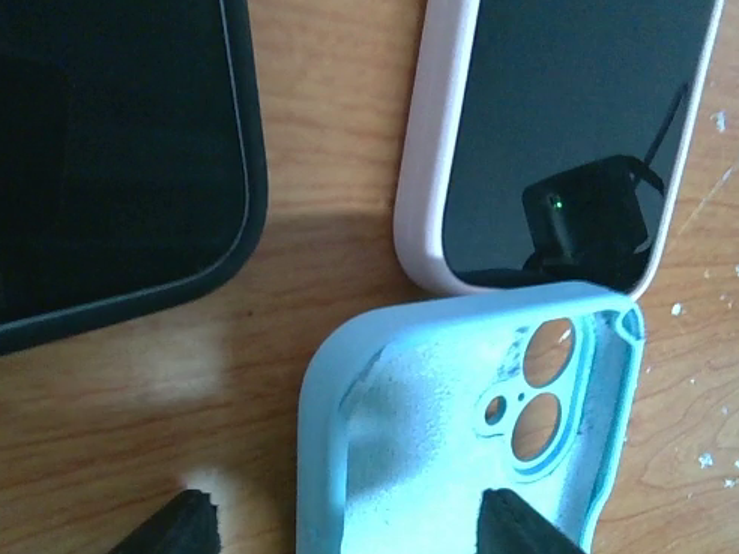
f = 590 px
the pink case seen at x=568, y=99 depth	11.6 centimetres
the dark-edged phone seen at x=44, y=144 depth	6.3 centimetres
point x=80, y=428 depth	8.2 centimetres
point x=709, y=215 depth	18.4 centimetres
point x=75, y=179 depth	6.5 centimetres
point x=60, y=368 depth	7.9 centimetres
